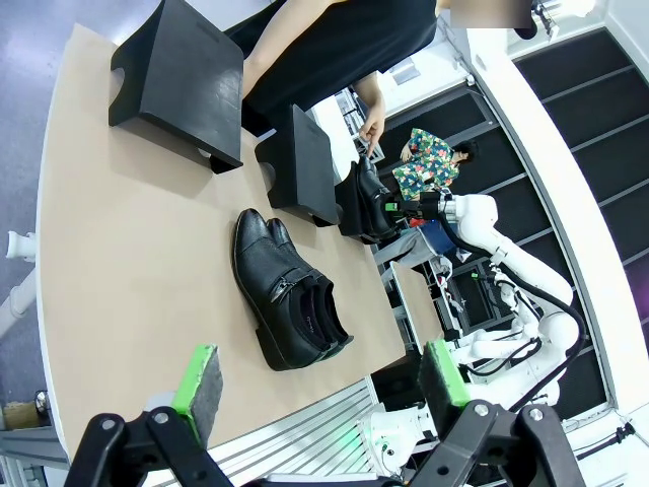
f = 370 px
At what distance from the camera does the surface at <409, 183> appear? Use centimeters. Return JSON. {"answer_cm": 339}
Which sits closer to the camera, the surface at <39, 234> or the surface at <395, 95>, in this frame? Return JSON. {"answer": "surface at <39, 234>"}
What is the depth value of the surface at <588, 146>? Use centimeters. Return JSON. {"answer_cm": 345}
Checking: how far is the surface at <284, 144> from my camera right now? Use centimeters. Return JSON. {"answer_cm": 77}
Estimate the depth separation of the surface at <590, 25> relative to the surface at <262, 337>. Use centimeters. Return JSON. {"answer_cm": 276}
Please estimate how far the surface at <39, 234> lies from the surface at <588, 146>. Use centimeters. Return JSON. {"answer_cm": 482}
What is the true 3D distance from the surface at <590, 25> to the surface at <409, 183>? Use centimeters. Return JSON. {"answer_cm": 362}
